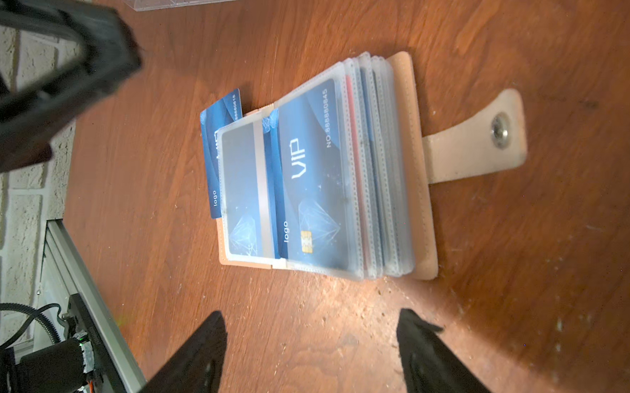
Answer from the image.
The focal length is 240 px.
**How much distance lies between the spot at pixel x=387, y=76 and the spot at pixel x=504, y=320, point to point? [centimeters] A rough figure will do. Leave out the unit.**
11

**What's the distance to the spot at pixel x=504, y=320 from the camera position? [centimeters] A rough figure will do. Leave out the unit.**
10

**The spot at pixel x=74, y=115 closer than 23 cm to the lens? Return a boolean.**
true

**camera to the spot at pixel x=36, y=334 distance pls
[centimeters] A rough figure will do. Leave out the unit.**
41

**Looking at this photo, what's the depth of the spot at pixel x=260, y=50? [centimeters] A rough figure will do. Leave out the unit.**
17

**How far into the scene is the spot at pixel x=387, y=76, counting from the camera? [centimeters] A rough figure will do. Leave out the unit.**
11

**Which of the spot at pixel x=105, y=260 and the spot at pixel x=330, y=338 is at the front, depth-wise?**
spot at pixel x=330, y=338

**Say how far the spot at pixel x=330, y=338 is from the spot at pixel x=36, y=334. [centimeters] A rough figure will do. Leave out the unit.**
56

